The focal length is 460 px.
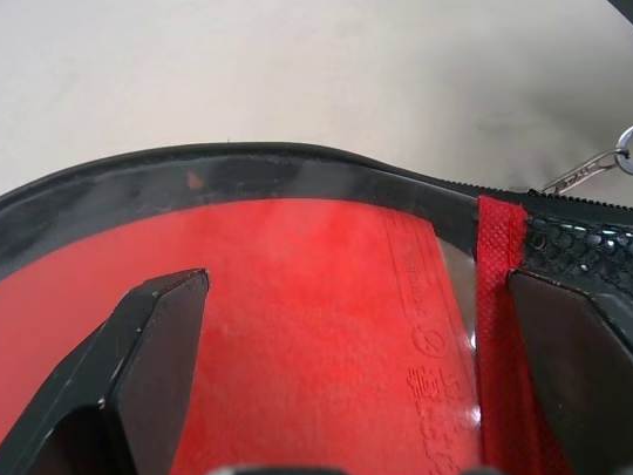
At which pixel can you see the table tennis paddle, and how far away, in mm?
(333, 312), 117 mm

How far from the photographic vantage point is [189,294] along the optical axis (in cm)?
9.4

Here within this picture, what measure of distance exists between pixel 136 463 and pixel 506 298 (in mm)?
82

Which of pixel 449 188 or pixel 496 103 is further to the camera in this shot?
pixel 496 103

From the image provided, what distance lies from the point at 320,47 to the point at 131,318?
205 millimetres

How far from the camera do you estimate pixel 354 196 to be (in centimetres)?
13.8

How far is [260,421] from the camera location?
0.101 meters

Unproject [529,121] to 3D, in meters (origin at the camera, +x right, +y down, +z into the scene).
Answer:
(0.086, -0.047, 0.185)

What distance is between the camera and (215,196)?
5.50 inches

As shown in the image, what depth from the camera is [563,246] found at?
0.366 ft

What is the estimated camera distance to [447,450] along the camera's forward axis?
0.094 metres

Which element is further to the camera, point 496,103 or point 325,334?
point 496,103

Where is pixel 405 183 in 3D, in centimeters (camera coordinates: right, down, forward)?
(2.6, -1.6, 13.5)

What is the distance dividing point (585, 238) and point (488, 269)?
0.082 ft

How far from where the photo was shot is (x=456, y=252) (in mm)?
123

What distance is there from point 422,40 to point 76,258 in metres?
0.194

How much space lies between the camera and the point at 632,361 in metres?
0.064

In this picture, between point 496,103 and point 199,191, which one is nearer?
point 199,191
